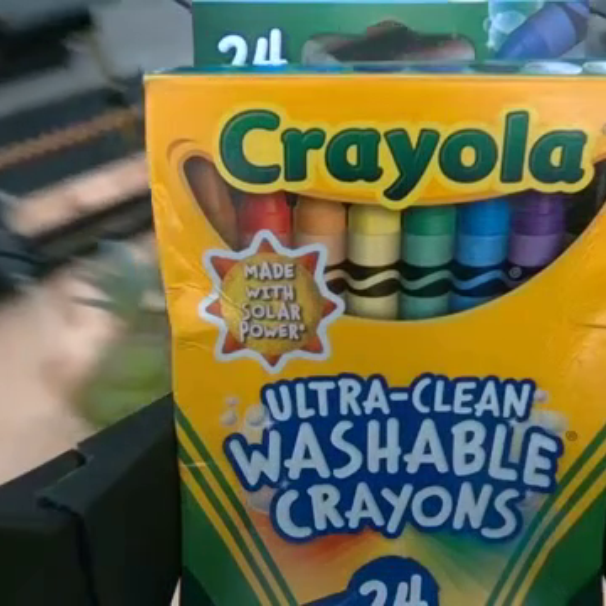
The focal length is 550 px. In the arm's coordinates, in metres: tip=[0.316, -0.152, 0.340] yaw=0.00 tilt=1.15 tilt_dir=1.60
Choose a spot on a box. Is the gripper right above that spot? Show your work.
Box: at (399, 320)
Spot straight below the gripper: (387, 400)
Gap right in the picture ≈ 0.001 m
Gap up in the picture ≈ -0.013 m (measured in the arm's xy plane; from this camera angle, the point appears above the landing spot)
Picture right, in the arm's axes = (cos(yaw), sin(yaw)) = (cos(0.00), sin(0.00)) = (1.000, 0.000)
Picture up, in the arm's axes = (-sin(yaw), cos(yaw)) = (0.000, 1.000)
Move = gap right × picture right + gap up × picture up = 0.001 × (1.000, 0.000) + (-0.013) × (0.000, 1.000) = (0.001, -0.013) m
New position = tip + move = (0.316, -0.152) + (0.001, -0.013) = (0.317, -0.165) m
Length of the move = √(0.001² + (-0.013)²) = 0.013 m
Lined up (within 0.02 m)? 0.013 < 0.02, so yes
